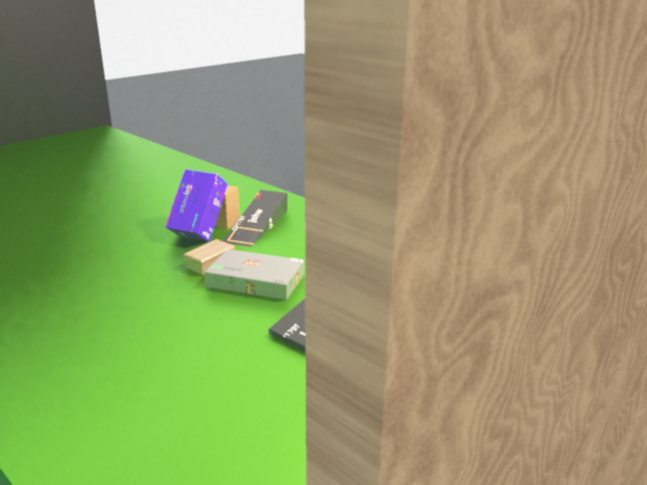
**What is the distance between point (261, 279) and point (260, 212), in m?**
0.211

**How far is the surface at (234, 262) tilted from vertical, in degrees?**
90

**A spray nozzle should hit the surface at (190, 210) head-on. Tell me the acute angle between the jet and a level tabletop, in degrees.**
42

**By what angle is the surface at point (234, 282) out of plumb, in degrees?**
0

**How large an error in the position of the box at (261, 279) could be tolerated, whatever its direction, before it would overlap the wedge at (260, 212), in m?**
0.053

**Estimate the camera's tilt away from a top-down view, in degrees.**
65

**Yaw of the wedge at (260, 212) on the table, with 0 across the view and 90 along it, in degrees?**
72

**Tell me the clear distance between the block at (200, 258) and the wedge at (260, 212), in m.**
0.029

